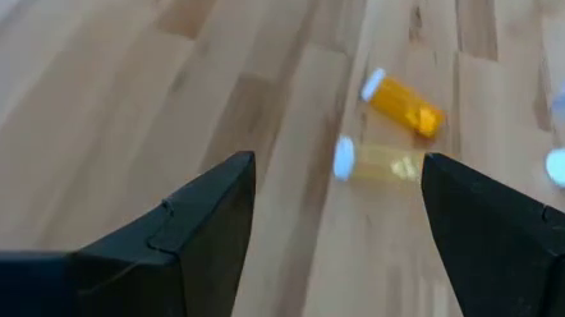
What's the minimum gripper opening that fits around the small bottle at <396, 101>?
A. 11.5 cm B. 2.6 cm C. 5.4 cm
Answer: B. 2.6 cm
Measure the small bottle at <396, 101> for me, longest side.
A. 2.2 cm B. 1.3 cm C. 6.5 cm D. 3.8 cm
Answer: C. 6.5 cm
